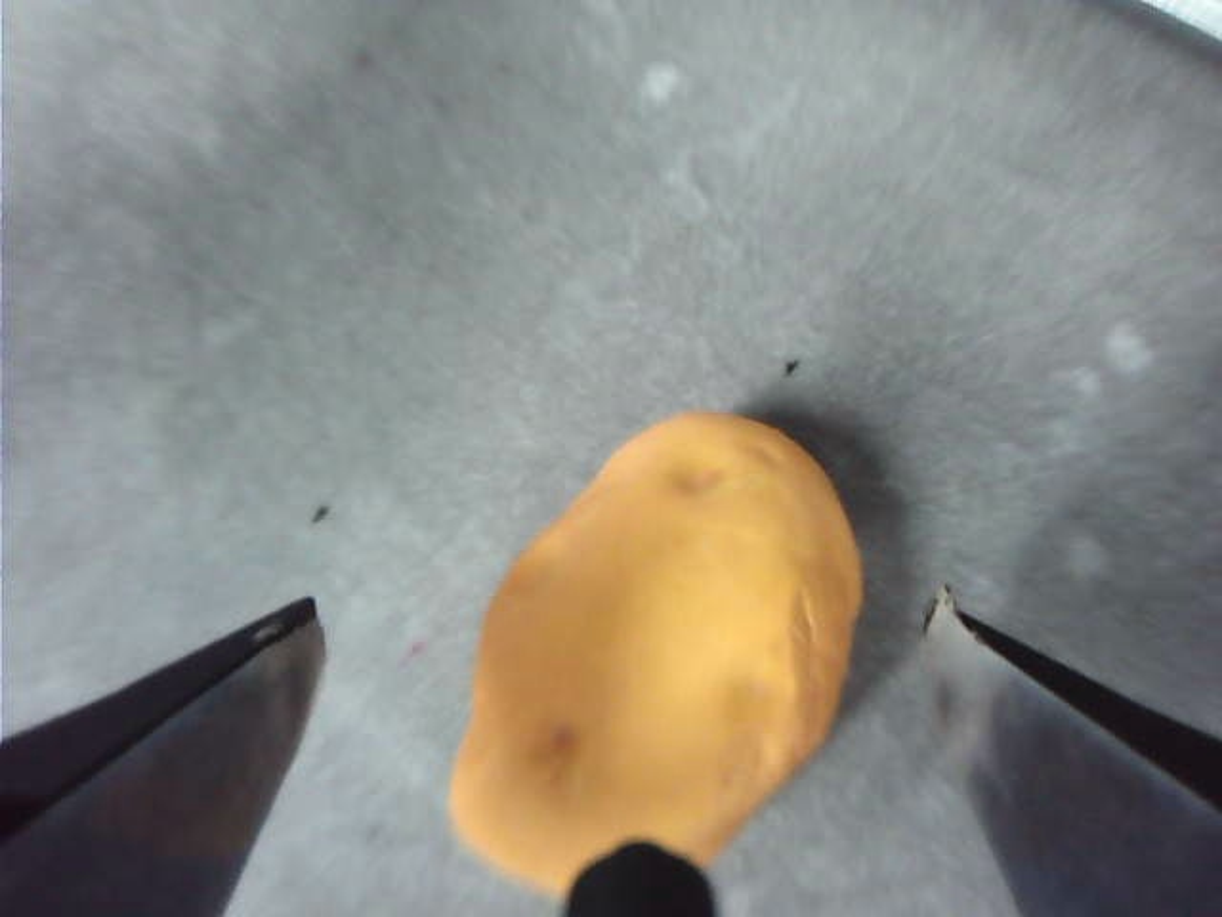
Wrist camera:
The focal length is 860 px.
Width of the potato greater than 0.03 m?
Yes.

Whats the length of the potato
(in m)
0.092 m.

